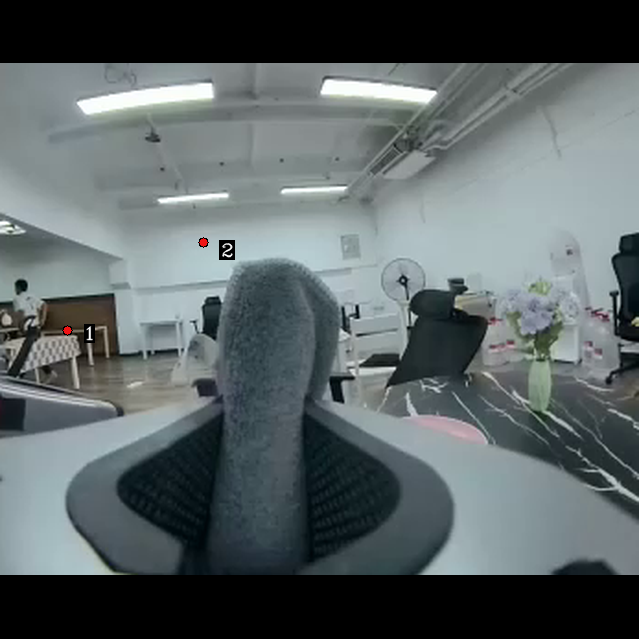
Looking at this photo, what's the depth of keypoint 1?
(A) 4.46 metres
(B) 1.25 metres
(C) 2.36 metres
(A) 4.46 metres
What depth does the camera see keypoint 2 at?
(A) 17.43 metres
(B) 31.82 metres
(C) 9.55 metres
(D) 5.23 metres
(D) 5.23 metres
